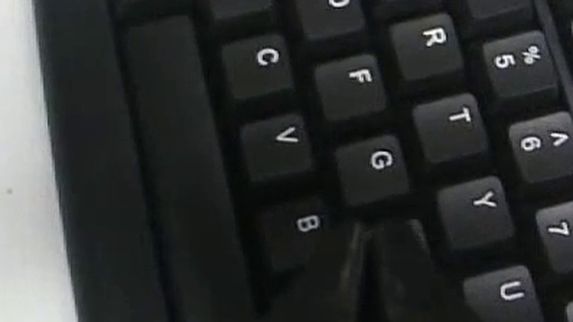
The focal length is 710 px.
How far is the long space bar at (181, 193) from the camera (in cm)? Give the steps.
Actual span: about 1.7 cm
Endpoints: (151, 200), (226, 185)
Span in the image = sqrt((226 - 151)^2 + (200 - 185)^2) = 76 px
Distance from the camera = focal length * actual span / span in the image = 710 * 1.7 / 76 = 15.9 cm
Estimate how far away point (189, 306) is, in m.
0.149
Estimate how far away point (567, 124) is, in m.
0.155
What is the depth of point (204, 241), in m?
0.151
